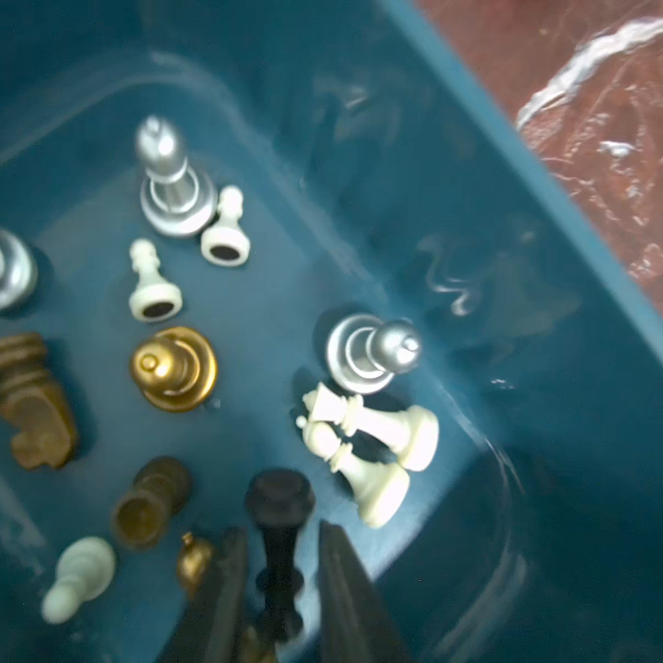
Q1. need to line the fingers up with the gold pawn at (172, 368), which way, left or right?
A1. left

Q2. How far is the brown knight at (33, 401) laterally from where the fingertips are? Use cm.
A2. left 7.2 cm

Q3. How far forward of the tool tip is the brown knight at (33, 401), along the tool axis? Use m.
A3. around 0.025 m

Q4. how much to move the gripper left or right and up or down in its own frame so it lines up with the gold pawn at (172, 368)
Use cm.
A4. left 2.7 cm; up 3.9 cm

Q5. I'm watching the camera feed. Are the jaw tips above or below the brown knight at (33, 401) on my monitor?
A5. below

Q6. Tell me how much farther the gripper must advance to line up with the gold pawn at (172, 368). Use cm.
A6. around 1.5 cm

